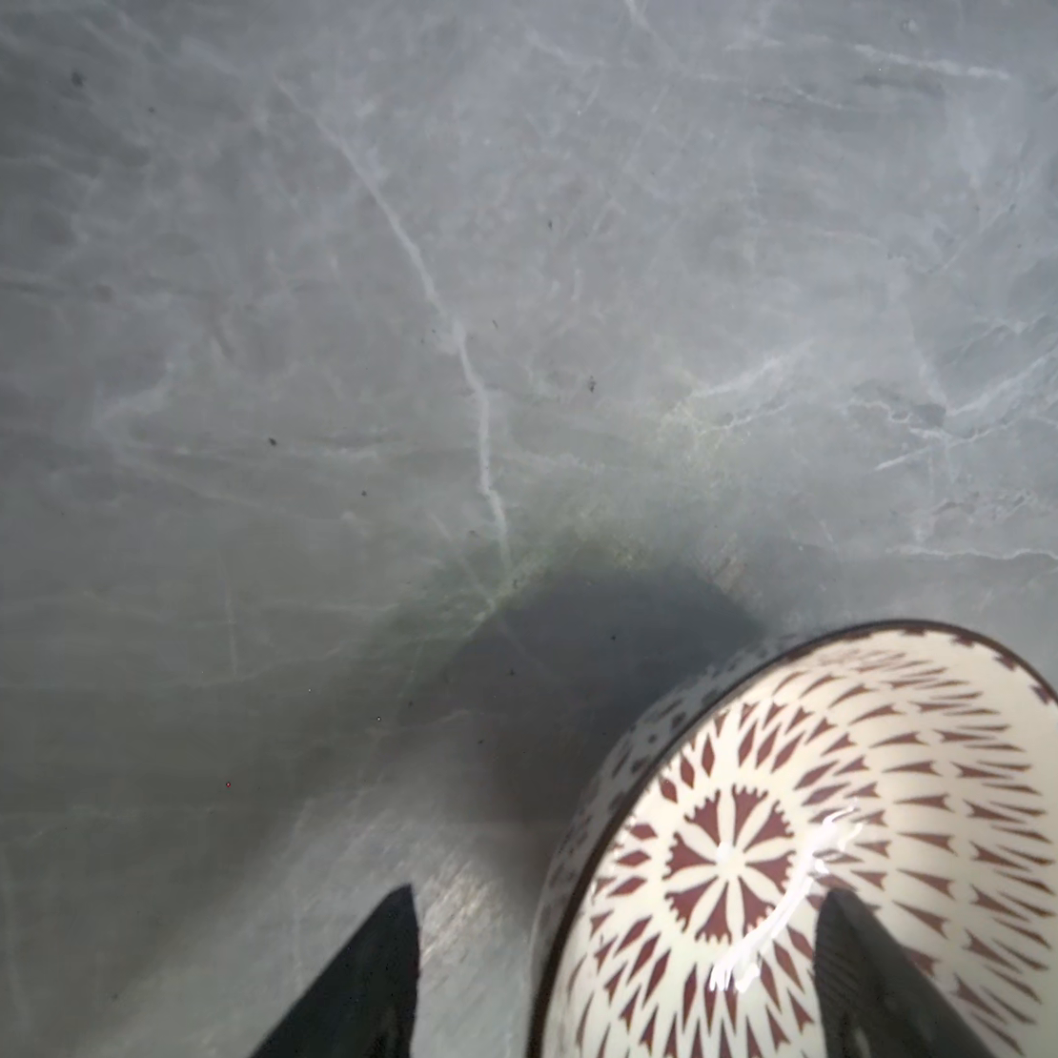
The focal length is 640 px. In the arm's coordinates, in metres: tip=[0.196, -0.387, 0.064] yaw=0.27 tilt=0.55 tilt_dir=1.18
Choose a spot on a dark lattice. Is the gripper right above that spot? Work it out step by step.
Dark lattice: pixel (819, 842)
Spot straight below the gripper: (534, 798)
Offset right in the picture ~ 0.064 m
Offset up in the picture ~ -0.013 m
Picture right, in the arm's axes = (cos(yaw), sin(yaw)) = (cos(0.27), sin(0.27)) = (0.964, 0.267)
Picture up, in the arm's axes = (-sin(yaw), cos(yaw)) = (-0.267, 0.964)
Move = offset right * picture right + offset up * picture up = 0.064 * (0.964, 0.267) + (-0.013) * (-0.267, 0.964) = (0.065, 0.005) m
New position = tip + move = (0.196, -0.387) + (0.065, 0.005) = (0.261, -0.382) m
Distance to move = sqrt(0.065**2 + 0.005**2) = 0.065 m
Lined up (within 0.02 m)? 0.065 >= 0.02, so no
